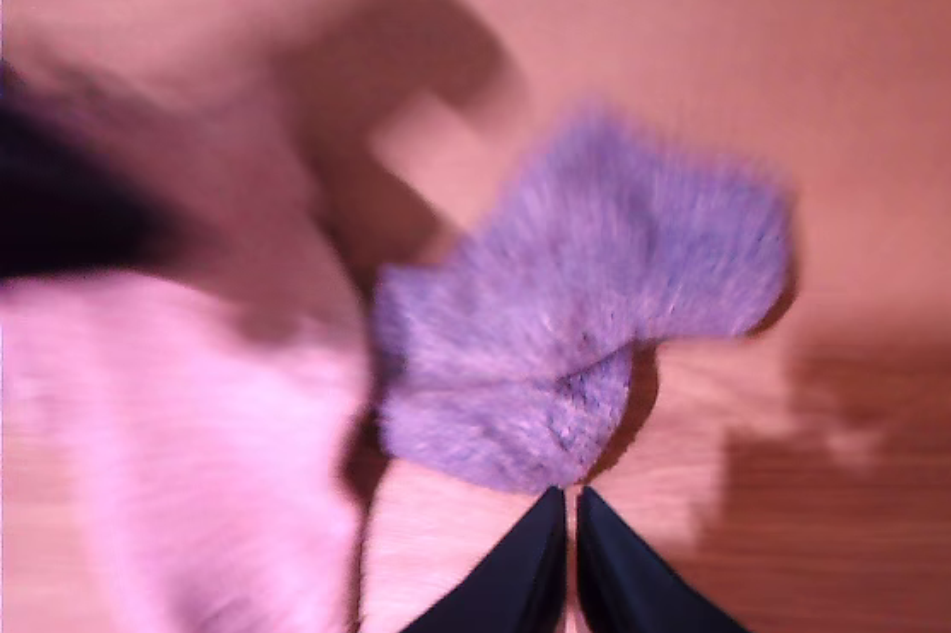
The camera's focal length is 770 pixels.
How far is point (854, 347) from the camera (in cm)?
26.8
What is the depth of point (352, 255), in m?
0.295
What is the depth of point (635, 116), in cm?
30.3
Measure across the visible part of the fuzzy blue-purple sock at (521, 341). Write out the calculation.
True span ≈ 16.6 cm
Edge pixels: (390, 453), (735, 160)
Apparent span = √((735 - 390)² + (453 - 160)²) = 453 px
